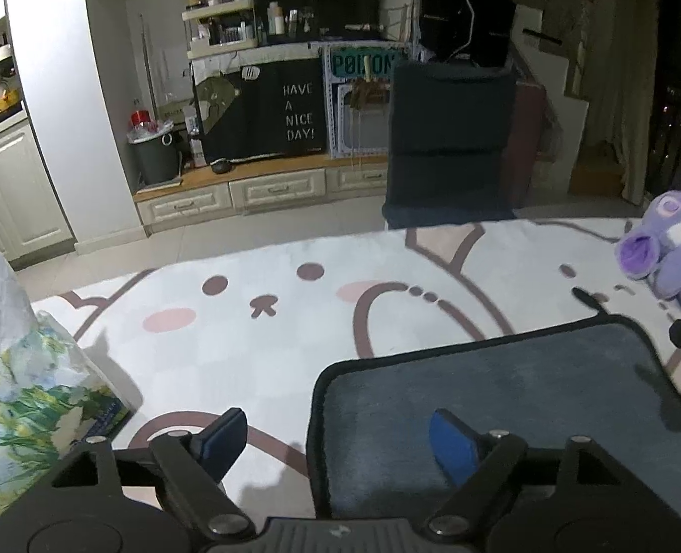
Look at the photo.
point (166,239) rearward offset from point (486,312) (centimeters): 153
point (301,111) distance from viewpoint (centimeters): 172
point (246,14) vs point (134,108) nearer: point (246,14)
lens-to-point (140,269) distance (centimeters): 165
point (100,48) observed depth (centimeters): 125
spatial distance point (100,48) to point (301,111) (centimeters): 107
